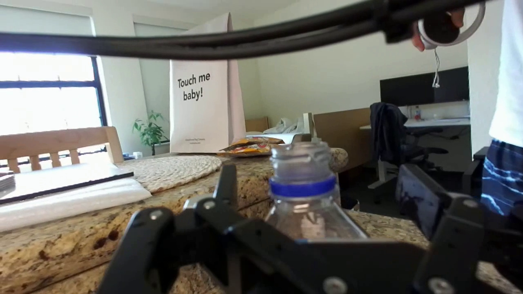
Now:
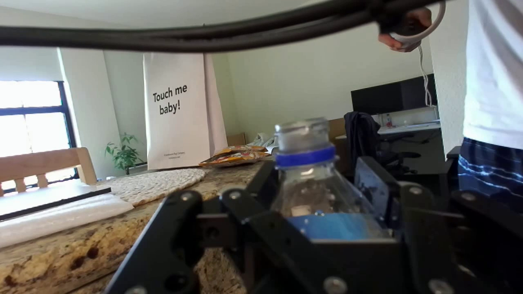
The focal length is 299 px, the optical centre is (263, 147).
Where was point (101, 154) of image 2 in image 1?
[129, 130]
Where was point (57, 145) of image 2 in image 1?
[89, 119]
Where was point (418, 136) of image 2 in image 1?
[447, 131]
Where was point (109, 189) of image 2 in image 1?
[132, 173]
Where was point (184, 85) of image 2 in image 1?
[208, 74]
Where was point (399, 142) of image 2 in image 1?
[426, 136]
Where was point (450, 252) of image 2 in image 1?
on the gripper
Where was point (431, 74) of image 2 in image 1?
[466, 67]
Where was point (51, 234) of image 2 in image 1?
[78, 214]
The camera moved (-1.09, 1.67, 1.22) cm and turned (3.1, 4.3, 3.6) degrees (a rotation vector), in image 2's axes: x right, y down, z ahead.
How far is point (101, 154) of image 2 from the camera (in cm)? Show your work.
In image 1: (129, 130)
Lens distortion: small
With the camera's turn undone = (129, 130) rotated by (-3.1, -4.3, -3.6) degrees = (101, 155)
Disparity in y = 155 - 154 = 1 px, too small to triangulate
Depth by eye ≈ 382.6 cm
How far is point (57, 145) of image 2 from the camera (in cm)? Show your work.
In image 1: (89, 119)
Lens distortion: small
With the camera's turn undone = (89, 119) rotated by (-3.1, -4.3, -3.6) degrees = (57, 146)
Disparity in y = 146 - 145 = 1 px, too small to triangulate
Depth by eye ≈ 358.8 cm
